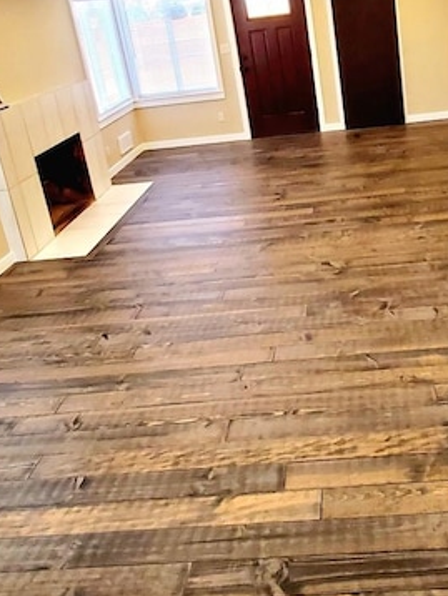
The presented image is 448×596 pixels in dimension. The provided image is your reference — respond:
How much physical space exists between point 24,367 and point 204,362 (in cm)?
106

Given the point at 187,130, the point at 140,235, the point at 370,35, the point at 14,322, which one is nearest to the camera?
the point at 14,322

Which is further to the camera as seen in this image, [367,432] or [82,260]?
[82,260]

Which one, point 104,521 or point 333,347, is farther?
point 333,347

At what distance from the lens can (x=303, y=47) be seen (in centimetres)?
681

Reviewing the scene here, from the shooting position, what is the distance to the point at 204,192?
592 centimetres

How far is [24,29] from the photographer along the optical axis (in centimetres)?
518

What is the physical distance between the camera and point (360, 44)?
654 cm

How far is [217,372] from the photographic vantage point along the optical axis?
3138 millimetres

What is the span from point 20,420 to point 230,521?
1323 millimetres

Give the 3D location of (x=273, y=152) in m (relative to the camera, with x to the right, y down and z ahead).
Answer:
(0.62, -1.77, 6.76)

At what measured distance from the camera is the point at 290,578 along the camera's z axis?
2.06 meters

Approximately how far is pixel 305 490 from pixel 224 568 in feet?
1.28

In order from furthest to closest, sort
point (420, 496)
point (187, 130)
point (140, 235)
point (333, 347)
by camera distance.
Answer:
point (187, 130) → point (140, 235) → point (333, 347) → point (420, 496)

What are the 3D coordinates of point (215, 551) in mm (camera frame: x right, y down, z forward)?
(3, 834, 2226)

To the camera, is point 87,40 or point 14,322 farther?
point 87,40

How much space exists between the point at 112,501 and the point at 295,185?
12.2 ft

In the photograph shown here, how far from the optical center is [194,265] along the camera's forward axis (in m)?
4.40

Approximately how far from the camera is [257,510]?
2.33 meters

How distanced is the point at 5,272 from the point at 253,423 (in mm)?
2995

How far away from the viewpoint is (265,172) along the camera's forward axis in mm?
6120

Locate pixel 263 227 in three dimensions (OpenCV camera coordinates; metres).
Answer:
(0.36, -0.61, 4.79)

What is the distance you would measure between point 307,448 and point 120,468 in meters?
0.78
